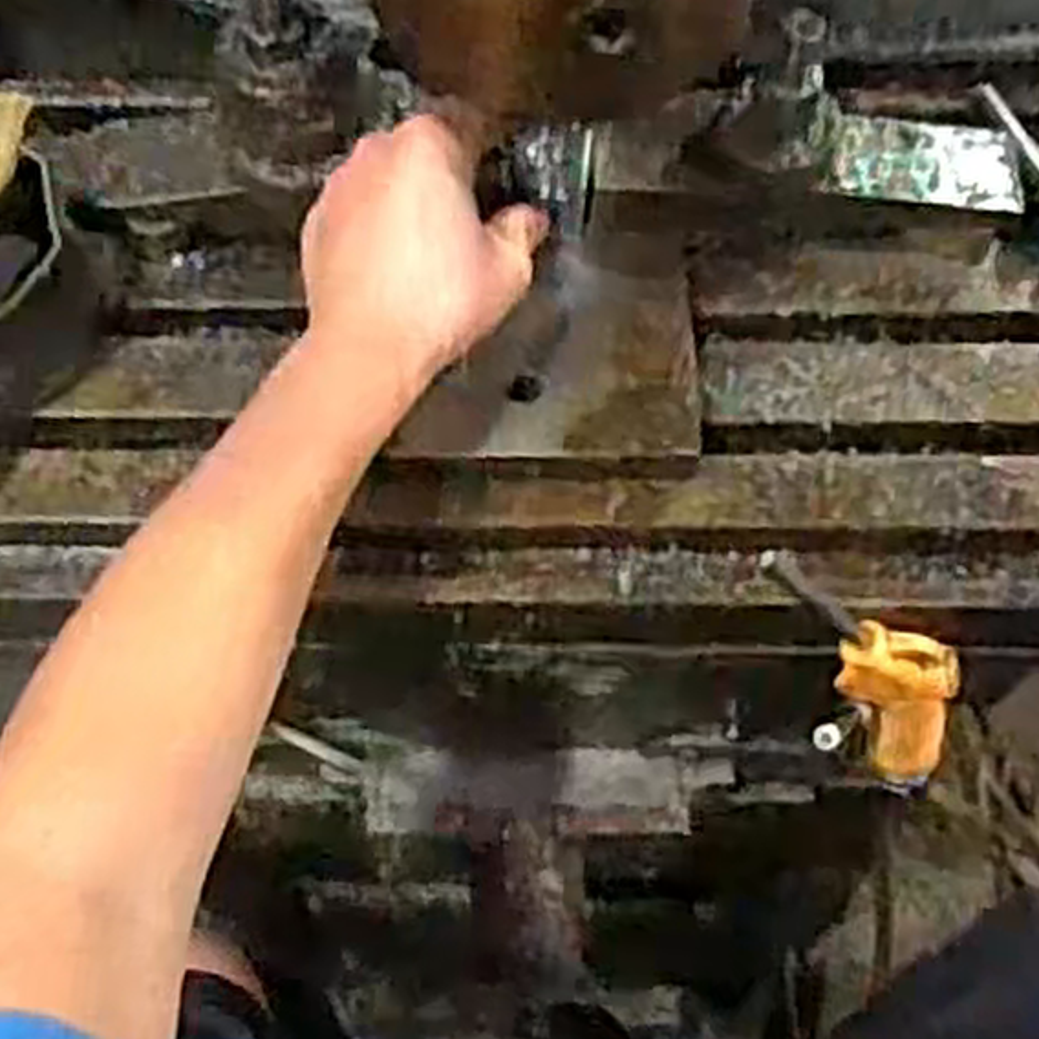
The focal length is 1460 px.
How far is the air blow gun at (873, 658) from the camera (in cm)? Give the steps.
Edges: (785, 551), (910, 791)
True size ≈ 10.5 cm
Size in the image = sqrt((910 - 785)^2 + (791 - 551)^2) = 271 px
Distance from the camera = focal length * true size / size in the image = 1460 * 10.5 / 271 = 56.6 cm
